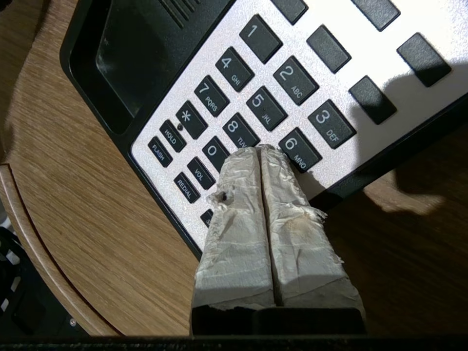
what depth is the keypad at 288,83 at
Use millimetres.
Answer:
~107 mm.
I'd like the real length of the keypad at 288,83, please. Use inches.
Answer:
~0.6 in.
